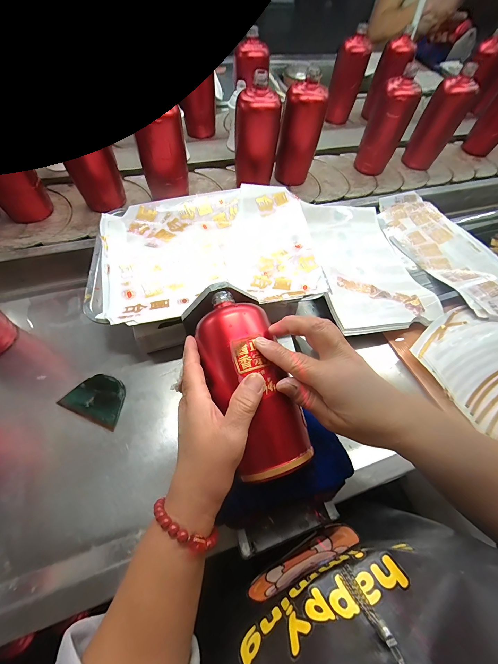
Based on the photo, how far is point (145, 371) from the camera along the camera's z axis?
38.2 centimetres

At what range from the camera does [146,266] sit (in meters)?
0.423

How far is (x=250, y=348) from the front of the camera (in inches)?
9.70

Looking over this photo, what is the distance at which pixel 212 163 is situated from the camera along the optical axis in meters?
0.638

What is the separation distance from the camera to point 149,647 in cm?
16.9

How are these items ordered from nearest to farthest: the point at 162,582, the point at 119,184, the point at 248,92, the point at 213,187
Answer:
the point at 162,582 < the point at 248,92 < the point at 119,184 < the point at 213,187

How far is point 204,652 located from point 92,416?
0.256 metres

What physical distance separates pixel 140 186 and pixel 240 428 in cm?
58.4

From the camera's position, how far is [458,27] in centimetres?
116.2

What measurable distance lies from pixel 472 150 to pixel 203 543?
1.191 metres

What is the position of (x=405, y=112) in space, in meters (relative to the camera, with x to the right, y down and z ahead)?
(0.324, -0.455, 0.548)

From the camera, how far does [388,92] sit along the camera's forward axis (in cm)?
55.4

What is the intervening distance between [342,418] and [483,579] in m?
0.115

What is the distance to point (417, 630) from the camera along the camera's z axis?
0.156m

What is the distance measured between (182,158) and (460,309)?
0.557 meters

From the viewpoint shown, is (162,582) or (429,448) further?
(429,448)

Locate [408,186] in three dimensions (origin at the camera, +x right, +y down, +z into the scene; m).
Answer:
(0.389, -0.356, 0.647)

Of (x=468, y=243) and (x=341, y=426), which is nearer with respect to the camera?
(x=341, y=426)

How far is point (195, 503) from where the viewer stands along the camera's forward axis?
0.625 feet

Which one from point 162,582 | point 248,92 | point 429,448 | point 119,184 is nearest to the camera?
point 162,582

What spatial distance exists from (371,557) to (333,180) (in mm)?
706

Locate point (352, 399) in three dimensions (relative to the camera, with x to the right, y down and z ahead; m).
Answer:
(0.084, 0.054, 0.213)

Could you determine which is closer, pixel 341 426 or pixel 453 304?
pixel 341 426
